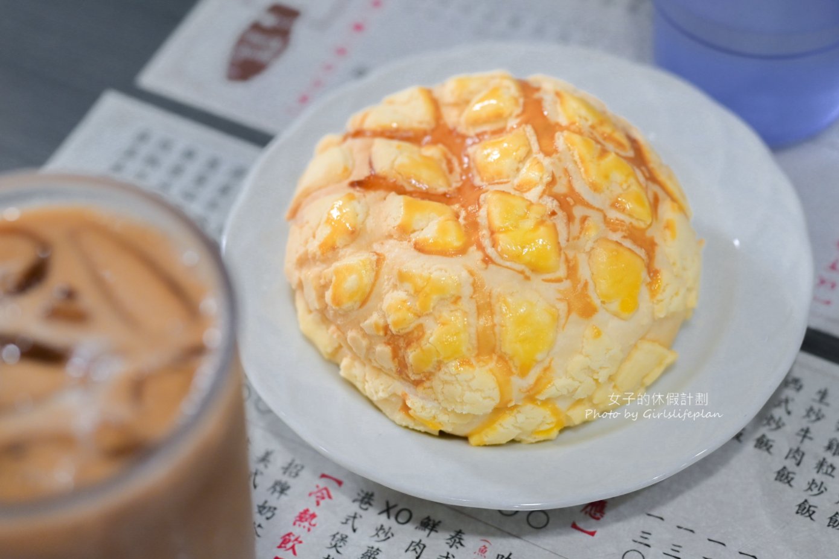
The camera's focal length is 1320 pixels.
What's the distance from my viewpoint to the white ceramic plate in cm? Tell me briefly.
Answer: The camera is 34.6 centimetres from the white ceramic plate.
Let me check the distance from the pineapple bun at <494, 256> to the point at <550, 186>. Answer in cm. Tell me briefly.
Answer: About 2.5 centimetres, straight-line.
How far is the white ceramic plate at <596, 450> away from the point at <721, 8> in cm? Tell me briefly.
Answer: Approximately 16.5 centimetres.
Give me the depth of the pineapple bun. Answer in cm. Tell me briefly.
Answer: Maybe 34.2 centimetres.
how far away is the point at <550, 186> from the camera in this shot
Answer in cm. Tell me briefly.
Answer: About 34.9 centimetres.
